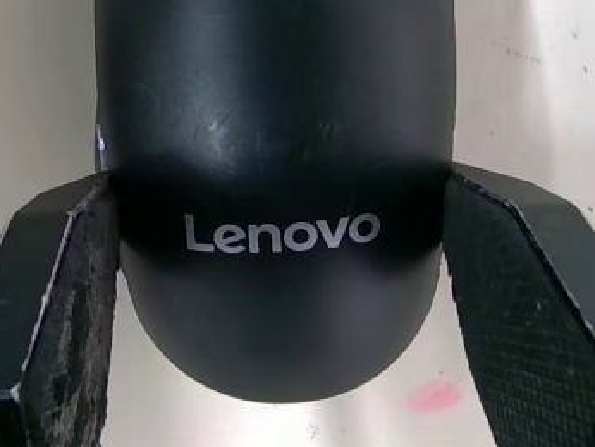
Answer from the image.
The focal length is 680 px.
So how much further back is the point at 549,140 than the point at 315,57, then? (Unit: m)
0.041
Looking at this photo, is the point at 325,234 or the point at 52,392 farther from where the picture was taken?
point at 325,234
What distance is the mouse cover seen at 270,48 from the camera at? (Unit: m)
0.085
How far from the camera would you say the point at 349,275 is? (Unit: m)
0.092
